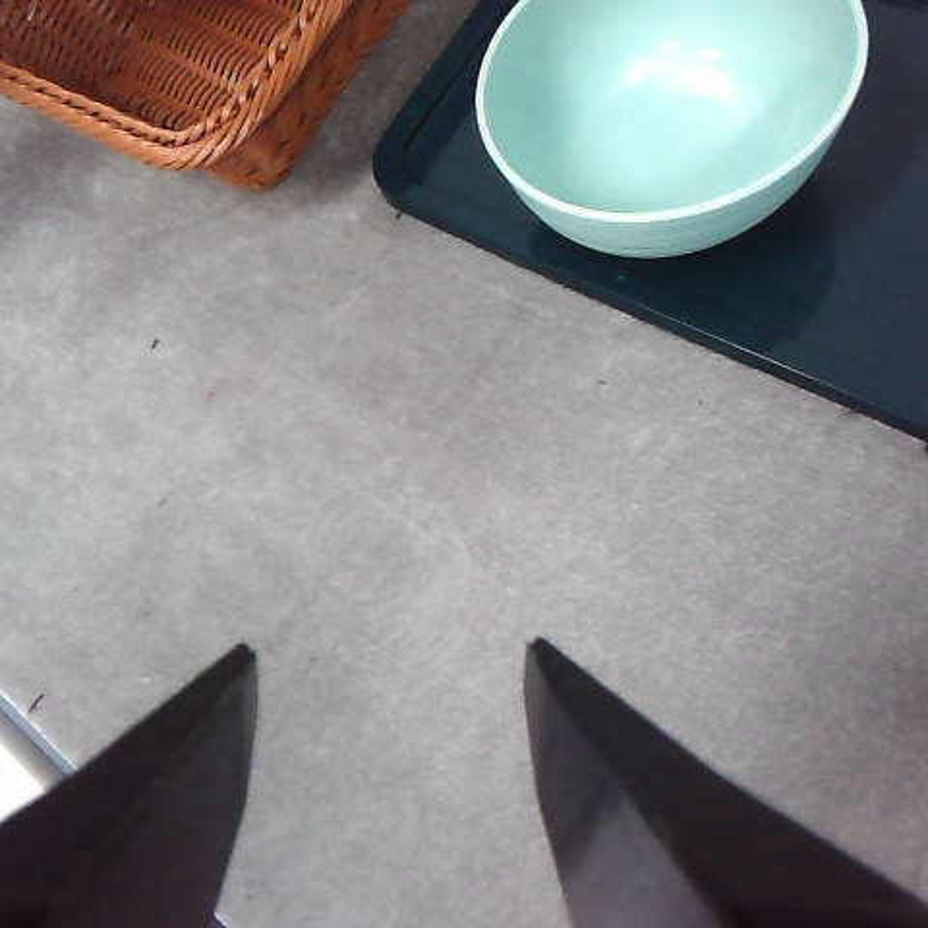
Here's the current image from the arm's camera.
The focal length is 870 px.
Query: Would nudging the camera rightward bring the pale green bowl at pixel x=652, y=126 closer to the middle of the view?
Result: yes
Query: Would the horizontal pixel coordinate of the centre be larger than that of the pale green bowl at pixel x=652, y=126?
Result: no
